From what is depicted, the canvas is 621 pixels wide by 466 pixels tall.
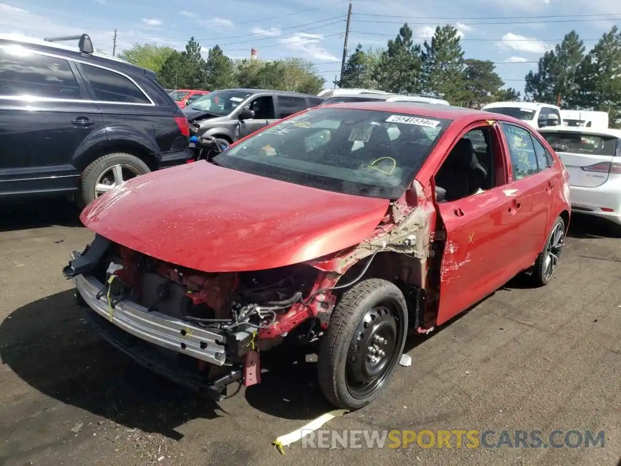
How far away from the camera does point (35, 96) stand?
5301mm

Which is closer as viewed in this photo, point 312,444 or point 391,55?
point 312,444

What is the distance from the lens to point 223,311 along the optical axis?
99.2 inches

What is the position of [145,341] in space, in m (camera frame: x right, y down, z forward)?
(-0.86, 0.57, 2.69)

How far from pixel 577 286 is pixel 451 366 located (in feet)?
8.66

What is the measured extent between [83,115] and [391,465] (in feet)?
15.8

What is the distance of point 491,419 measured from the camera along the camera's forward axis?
3.01 m

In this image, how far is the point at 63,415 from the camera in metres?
2.73

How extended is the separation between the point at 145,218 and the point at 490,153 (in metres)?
2.75

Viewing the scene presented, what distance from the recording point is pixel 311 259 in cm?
253

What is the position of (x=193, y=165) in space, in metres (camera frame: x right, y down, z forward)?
(-0.88, -0.51, 3.86)

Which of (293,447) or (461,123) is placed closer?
(293,447)

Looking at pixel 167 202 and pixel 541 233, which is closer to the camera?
pixel 167 202

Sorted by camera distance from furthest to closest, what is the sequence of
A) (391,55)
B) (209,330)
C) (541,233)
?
(391,55), (541,233), (209,330)

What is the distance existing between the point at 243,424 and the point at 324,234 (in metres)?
1.13

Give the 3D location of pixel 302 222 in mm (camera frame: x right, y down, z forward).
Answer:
(-39, -54, 2652)

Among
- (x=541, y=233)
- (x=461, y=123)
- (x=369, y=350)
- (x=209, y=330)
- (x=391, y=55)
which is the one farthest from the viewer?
(x=391, y=55)

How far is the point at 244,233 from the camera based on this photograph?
8.38 ft

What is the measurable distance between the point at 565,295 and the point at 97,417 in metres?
4.41

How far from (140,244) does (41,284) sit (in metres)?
2.30

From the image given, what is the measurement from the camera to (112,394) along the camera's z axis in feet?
9.59

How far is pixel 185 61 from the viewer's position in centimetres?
5816

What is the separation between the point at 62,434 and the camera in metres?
2.59
